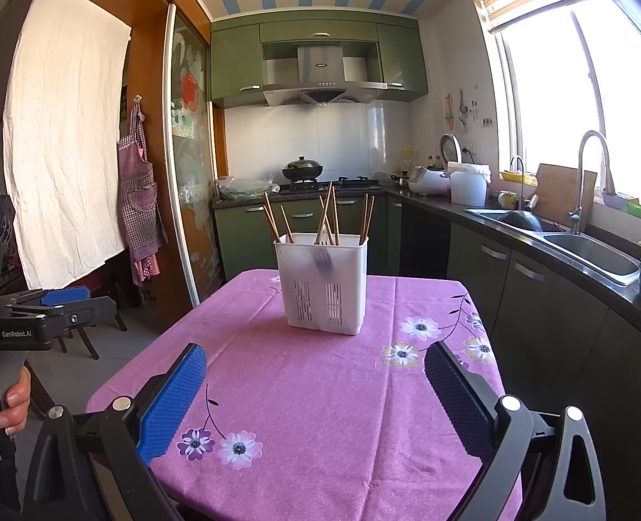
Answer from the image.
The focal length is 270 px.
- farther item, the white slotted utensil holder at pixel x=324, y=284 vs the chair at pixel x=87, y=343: the chair
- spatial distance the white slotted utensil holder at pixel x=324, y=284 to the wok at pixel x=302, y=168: 172 centimetres
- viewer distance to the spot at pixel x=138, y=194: 117 centimetres
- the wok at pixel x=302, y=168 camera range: 197 centimetres
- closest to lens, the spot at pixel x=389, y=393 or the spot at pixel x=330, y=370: the spot at pixel x=389, y=393
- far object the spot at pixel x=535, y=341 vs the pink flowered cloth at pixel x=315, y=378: the spot at pixel x=535, y=341
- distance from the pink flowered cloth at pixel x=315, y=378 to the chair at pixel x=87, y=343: 190 centimetres
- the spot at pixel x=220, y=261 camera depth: 204 centimetres
